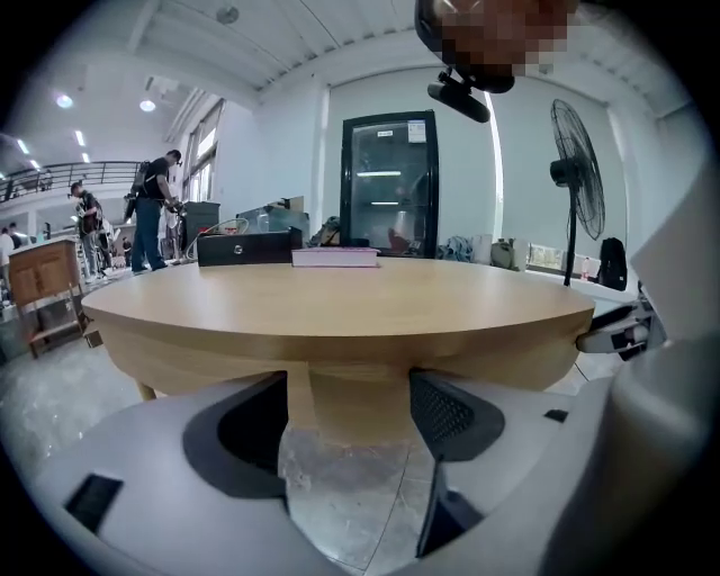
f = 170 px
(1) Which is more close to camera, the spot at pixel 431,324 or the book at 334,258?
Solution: the spot at pixel 431,324
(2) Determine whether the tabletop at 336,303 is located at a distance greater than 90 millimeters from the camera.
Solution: yep
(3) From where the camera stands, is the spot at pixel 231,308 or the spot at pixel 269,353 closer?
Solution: the spot at pixel 269,353
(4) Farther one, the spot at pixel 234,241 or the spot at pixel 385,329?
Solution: the spot at pixel 234,241
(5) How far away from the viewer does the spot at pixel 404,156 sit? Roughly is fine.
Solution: 546 millimeters
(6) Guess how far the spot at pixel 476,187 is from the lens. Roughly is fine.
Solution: 1205 millimeters
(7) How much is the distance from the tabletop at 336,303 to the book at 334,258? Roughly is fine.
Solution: 191 millimeters
